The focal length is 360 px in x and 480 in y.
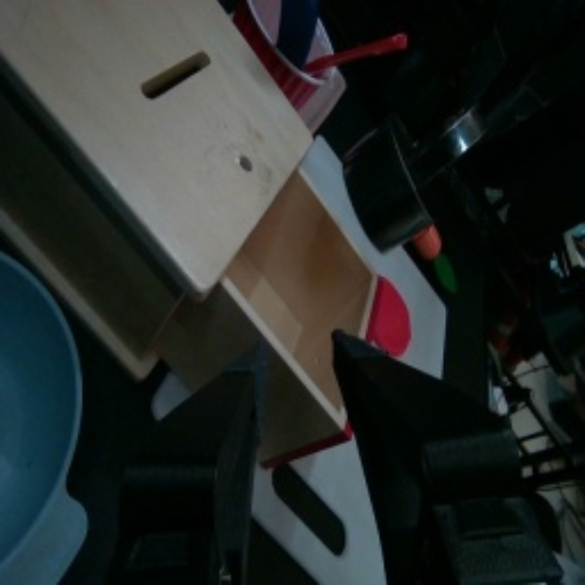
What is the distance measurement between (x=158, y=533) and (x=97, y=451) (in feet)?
0.56

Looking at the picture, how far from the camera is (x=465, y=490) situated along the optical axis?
0.07m

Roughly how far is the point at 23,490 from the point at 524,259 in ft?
3.09

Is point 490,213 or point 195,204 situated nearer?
point 195,204

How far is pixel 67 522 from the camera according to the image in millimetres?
152

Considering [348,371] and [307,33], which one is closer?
[348,371]

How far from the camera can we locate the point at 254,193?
0.20m

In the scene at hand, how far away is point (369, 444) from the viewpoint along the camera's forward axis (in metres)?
0.12

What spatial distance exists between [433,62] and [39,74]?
0.56 metres

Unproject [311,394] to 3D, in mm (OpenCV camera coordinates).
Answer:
(11, 42, 197)

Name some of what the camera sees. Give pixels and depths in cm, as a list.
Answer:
- box [138,163]: 16.2 cm

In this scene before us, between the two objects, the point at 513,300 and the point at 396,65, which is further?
the point at 513,300

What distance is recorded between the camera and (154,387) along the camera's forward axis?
0.24 m

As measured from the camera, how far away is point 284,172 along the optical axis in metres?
0.22

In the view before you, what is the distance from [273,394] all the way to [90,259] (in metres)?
0.12

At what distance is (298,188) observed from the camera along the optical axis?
0.26 metres

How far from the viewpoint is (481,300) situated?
0.61m

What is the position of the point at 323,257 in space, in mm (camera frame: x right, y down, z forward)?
(24, -21, 281)
